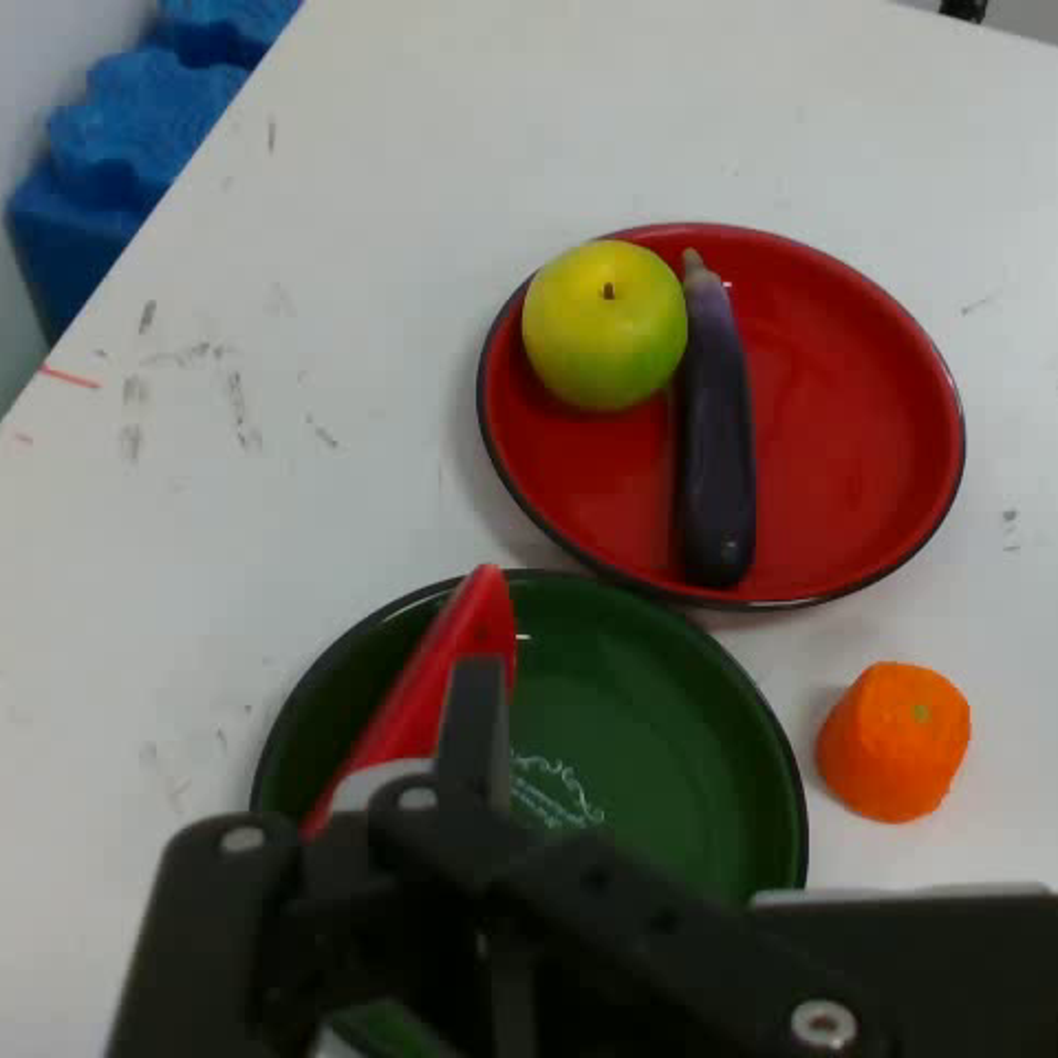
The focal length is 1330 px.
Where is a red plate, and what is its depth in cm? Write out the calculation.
Position in the image: (856, 413)
Edges: (479, 415), (959, 415)
Size in the image = 959 − 479 = 480 px
Physical size ≈ 24.0 cm
Depth = focal length × physical size ÷ size in the image = 1330 × 24.0 ÷ 480 = 66.5 cm
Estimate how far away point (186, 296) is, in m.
0.70
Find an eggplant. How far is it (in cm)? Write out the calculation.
Position in the image: (715, 391)
Edges: (682, 418), (750, 418)
Size in the image = 750 − 682 = 68 px
Physical size ≈ 3.3 cm
Depth = focal length × physical size ÷ size in the image = 1330 × 3.3 ÷ 68 = 64.5 cm
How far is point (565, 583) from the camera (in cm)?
58.9
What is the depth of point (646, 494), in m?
0.65
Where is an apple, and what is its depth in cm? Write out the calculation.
Position in the image: (607, 309)
Edges: (605, 241), (605, 411)
Size in the image = 411 − 241 = 170 px
Physical size ≈ 8.4 cm
Depth = focal length × physical size ÷ size in the image = 1330 × 8.4 ÷ 170 = 65.7 cm
